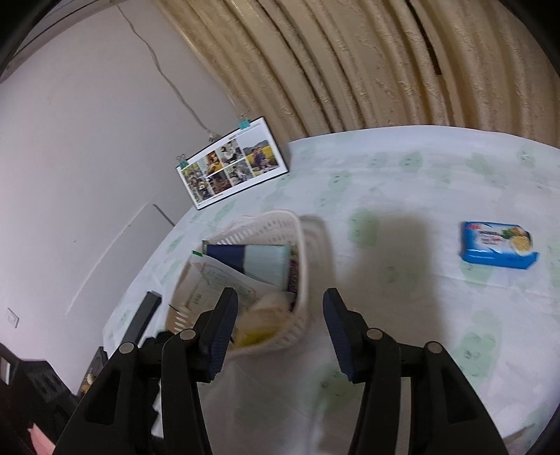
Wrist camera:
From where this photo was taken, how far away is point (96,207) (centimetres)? I'd estimate 70.6 cm.
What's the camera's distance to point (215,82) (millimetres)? I'd say 964 mm.
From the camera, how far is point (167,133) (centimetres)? 88.8 cm.
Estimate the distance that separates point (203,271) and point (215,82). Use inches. Approximately 47.8 in.
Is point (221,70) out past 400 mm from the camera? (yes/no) yes
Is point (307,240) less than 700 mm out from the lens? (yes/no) yes
